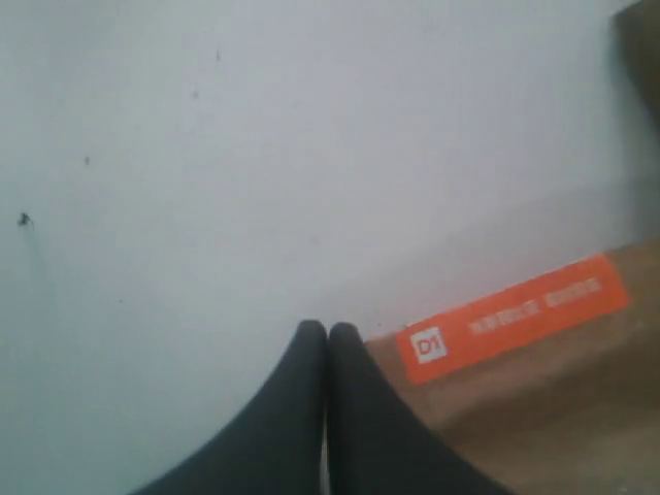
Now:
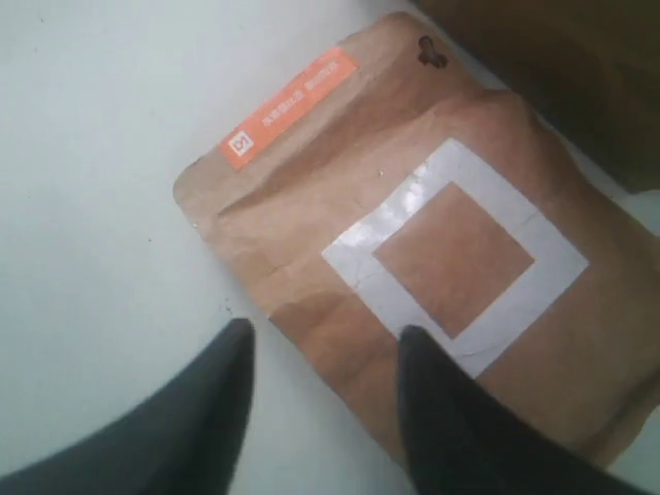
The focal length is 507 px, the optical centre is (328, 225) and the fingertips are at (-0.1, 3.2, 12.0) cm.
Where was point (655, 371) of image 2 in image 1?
out of view
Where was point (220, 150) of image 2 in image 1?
[396, 341]
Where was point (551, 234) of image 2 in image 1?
out of view
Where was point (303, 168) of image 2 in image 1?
[503, 425]
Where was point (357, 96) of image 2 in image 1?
[615, 348]
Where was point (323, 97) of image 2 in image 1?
[566, 327]
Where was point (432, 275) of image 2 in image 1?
out of view
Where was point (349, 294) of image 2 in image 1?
out of view
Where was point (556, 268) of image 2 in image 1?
out of view
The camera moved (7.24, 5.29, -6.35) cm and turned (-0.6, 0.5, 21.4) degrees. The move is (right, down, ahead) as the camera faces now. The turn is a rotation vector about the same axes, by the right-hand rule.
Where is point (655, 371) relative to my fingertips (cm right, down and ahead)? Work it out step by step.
Match in image 1: out of view, so can't triangulate
Estimated depth ≈ 16.9 cm
Right of the camera = (x - centre x) × depth / focal length = (655 - 328) × 16.9 / 507 = 10.9 cm
Down from the camera = (y - centre y) × depth / focal length = (371 - 225) × 16.9 / 507 = 4.9 cm
From the fingertips = (right, down, depth) - fingertips = (10.9, 4.9, 16.9) - (-0.1, 3.2, 12.0) = (11.0, 1.7, 4.9) cm
Between the fingers? no
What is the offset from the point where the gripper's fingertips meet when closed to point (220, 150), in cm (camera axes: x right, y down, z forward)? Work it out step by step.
Match in image 1: (396, 341)
Lens distortion: small
Without the rotation = (396, 341) rotated by (0.6, -0.5, -21.4) degrees = (428, 304)
Shift in x = 428 - 220 = 208 px
Pixels from centre = 428 - 328 = 100 px
Depth = (focal length × move right - pixels from centre × move ahead) / shift = (507 × 7.24 - 100 × (-6.35)) / 208 = (3670.68 - (-635)) / 208 = 4305.68 / 208 = 20.7 cm
Right of the camera = (x - centre x) × depth / focal length = (220 - 328) × 20.7 / 507 = -4.4 cm
Down from the camera = (y - centre y) × depth / focal length = (150 - 225) × 20.7 / 507 = -3.1 cm
From the fingertips = (right, down, depth) - fingertips = (-4.4, -3.1, 20.7) - (-0.1, 3.2, 12.0) = (-4.3, -6.3, 8.7) cm
Between the fingers? no
